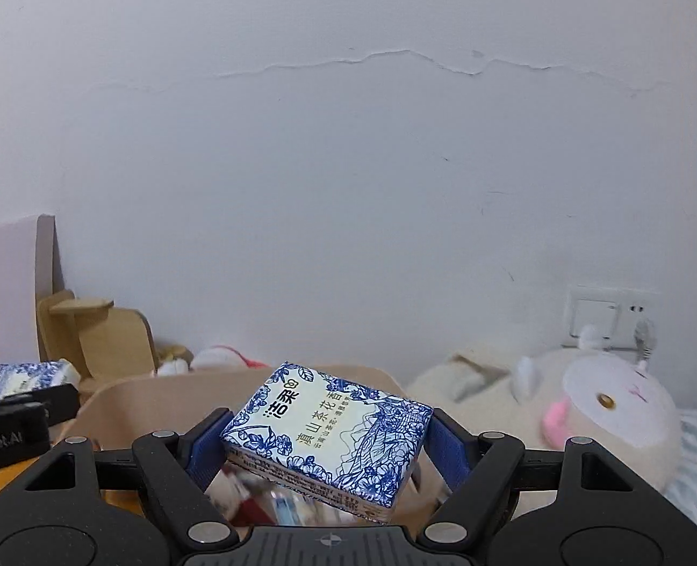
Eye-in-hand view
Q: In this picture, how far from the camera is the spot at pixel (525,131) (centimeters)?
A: Looks like 43.8 centimeters.
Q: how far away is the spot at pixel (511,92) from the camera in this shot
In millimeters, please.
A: Depth: 427 millimeters.
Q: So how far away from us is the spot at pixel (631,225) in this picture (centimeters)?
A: Roughly 44.8 centimeters.
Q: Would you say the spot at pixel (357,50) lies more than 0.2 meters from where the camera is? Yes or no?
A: Yes.
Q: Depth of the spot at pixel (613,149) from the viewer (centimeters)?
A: Depth: 42.6 centimeters.
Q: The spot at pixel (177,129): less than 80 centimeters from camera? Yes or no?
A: Yes.
